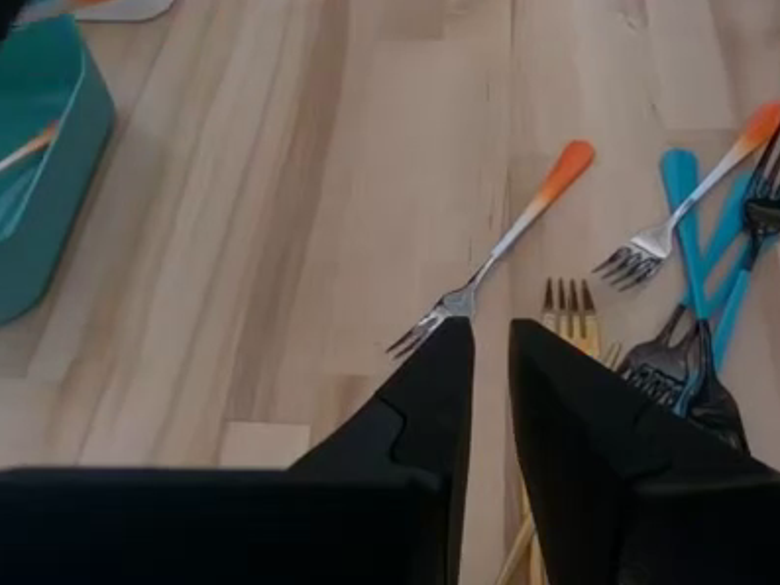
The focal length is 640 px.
[request] In a straight line, how far is the orange handle at pixel (x=24, y=152) from the fingertips (meters)? Return JSON.
[reply] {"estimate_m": 0.413}
